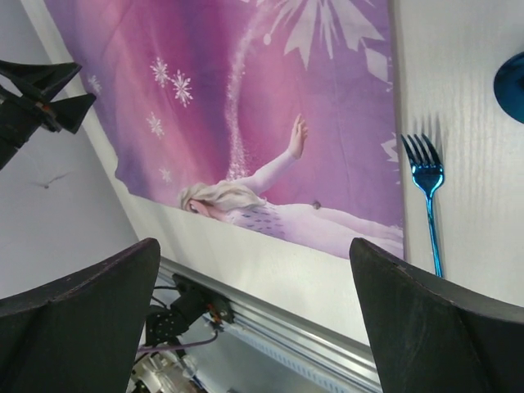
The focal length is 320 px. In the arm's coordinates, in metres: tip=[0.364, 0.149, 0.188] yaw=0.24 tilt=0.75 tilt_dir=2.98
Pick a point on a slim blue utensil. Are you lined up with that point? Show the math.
Slim blue utensil: at (422, 155)
Spot straight below the gripper: (392, 134)
Gap right in the picture ≈ 0.026 m
Gap up in the picture ≈ -0.011 m
Picture right, in the arm's axes = (cos(yaw), sin(yaw)) = (cos(0.24), sin(0.24)) = (0.971, 0.238)
Picture up, in the arm's axes = (-sin(yaw), cos(yaw)) = (-0.238, 0.971)
Move = gap right × picture right + gap up × picture up = 0.026 × (0.971, 0.238) + (-0.011) × (-0.238, 0.971) = (0.028, -0.004) m
New position = tip + move = (0.364, 0.149) + (0.028, -0.004) = (0.392, 0.145) m
Length of the move = √(0.028² + (-0.004)²) = 0.028 m
Lined up (within 0.02 m)? 0.028 ≥ 0.02, so no
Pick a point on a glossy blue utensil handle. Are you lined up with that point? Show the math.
Glossy blue utensil handle: at (428, 196)
Spot straight below the gripper: (392, 134)
Gap right in the picture ≈ 0.040 m
Gap up in the picture ≈ -0.045 m
Picture right, in the arm's axes = (cos(yaw), sin(yaw)) = (cos(0.24), sin(0.24)) = (0.971, 0.238)
Picture up, in the arm's axes = (-sin(yaw), cos(yaw)) = (-0.238, 0.971)
Move = gap right × picture right + gap up × picture up = 0.040 × (0.971, 0.238) + (-0.045) × (-0.238, 0.971) = (0.050, -0.034) m
New position = tip + move = (0.364, 0.149) + (0.050, -0.034) = (0.414, 0.115) m
Length of the move = √(0.050² + (-0.034)²) = 0.060 m
Lined up (within 0.02 m)? 0.060 ≥ 0.02, so no
